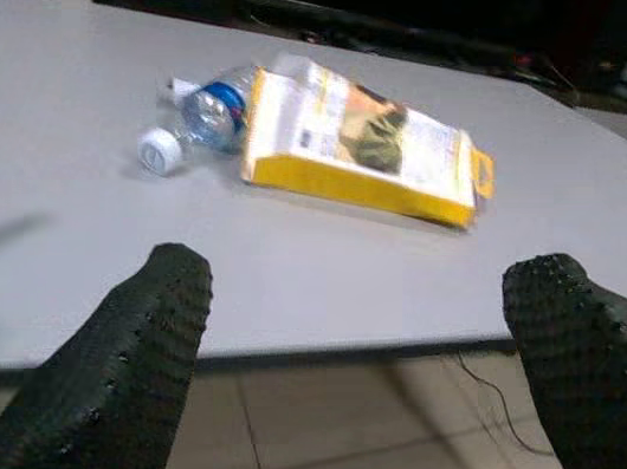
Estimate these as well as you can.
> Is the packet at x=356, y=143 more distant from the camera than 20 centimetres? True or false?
true
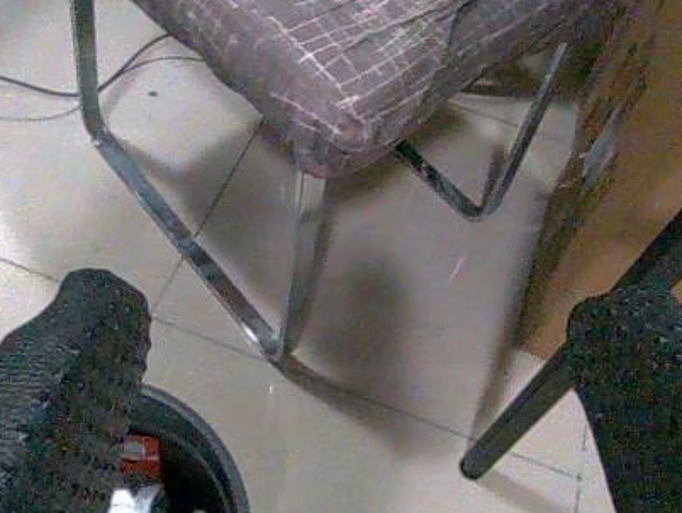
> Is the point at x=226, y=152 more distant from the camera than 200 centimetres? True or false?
false
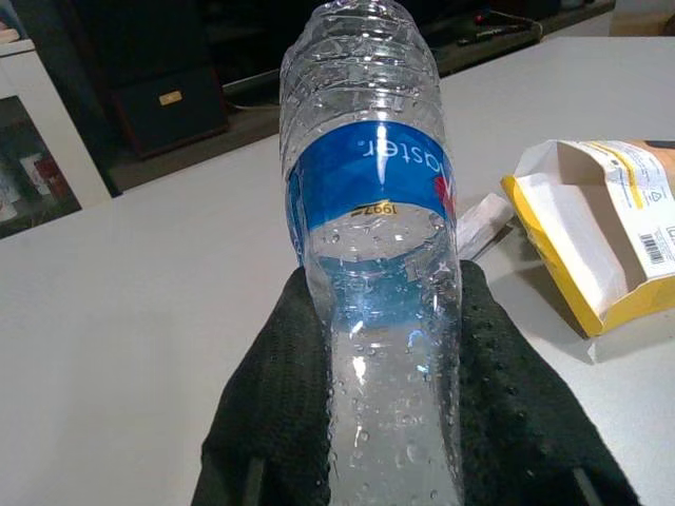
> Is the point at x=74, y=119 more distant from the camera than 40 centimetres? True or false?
true
